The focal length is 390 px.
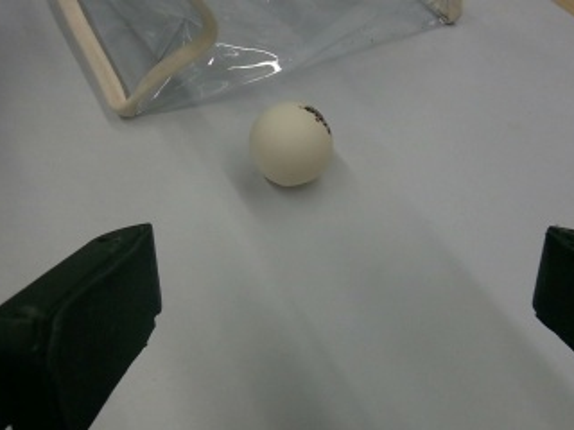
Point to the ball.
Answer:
(291, 142)

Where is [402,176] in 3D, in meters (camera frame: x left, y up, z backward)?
(-0.062, 0.021, -0.204)

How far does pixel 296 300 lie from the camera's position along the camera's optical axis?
0.551 feet

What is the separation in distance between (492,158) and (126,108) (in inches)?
7.97

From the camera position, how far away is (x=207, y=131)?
0.709 ft

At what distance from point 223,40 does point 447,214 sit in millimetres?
180

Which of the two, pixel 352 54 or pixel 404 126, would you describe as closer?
pixel 404 126

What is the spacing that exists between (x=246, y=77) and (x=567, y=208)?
0.644 ft

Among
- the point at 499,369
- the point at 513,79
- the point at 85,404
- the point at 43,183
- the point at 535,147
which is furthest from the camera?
the point at 513,79

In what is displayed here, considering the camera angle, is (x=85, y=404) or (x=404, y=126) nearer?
(x=85, y=404)

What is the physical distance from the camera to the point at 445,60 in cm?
25.7

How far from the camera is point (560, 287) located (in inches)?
3.09

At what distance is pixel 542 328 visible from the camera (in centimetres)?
16.3

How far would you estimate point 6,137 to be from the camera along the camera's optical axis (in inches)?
8.27

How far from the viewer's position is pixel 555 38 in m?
0.277

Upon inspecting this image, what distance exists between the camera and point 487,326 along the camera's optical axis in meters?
0.163

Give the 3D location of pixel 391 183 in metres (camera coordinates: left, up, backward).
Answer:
(-0.055, 0.016, -0.202)

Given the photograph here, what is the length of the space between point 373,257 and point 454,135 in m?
0.097
